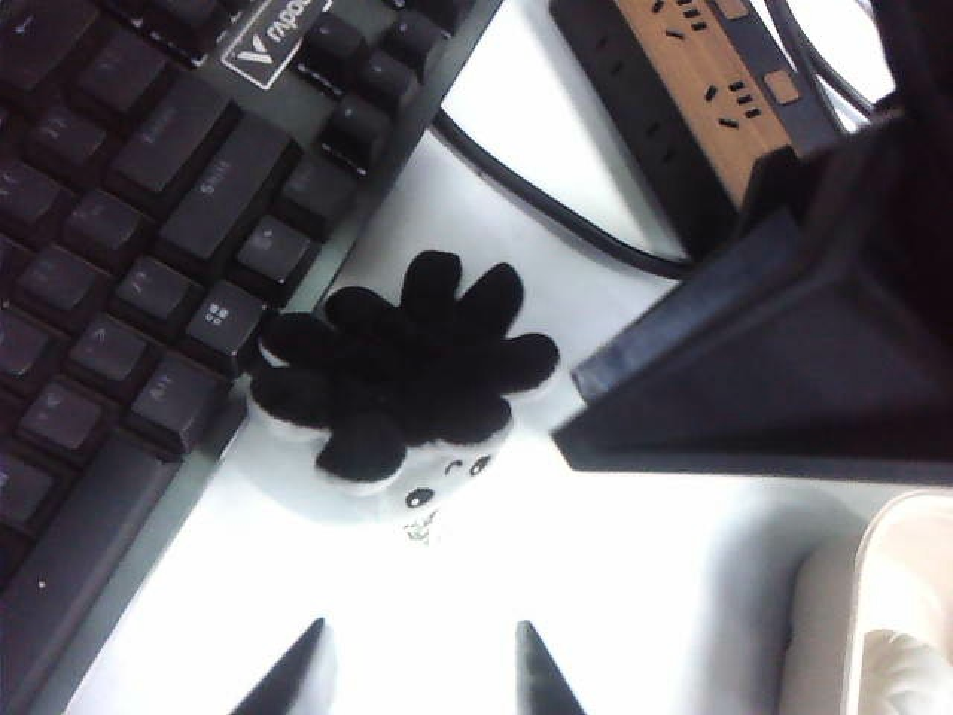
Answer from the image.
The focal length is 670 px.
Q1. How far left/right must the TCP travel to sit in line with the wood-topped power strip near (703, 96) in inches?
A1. 3.5 inches to the right, more or less.

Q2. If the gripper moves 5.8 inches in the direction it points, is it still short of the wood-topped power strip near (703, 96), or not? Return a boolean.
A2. true

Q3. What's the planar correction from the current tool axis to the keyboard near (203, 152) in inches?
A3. You'd go 2.8 inches to the left and 1.5 inches up.

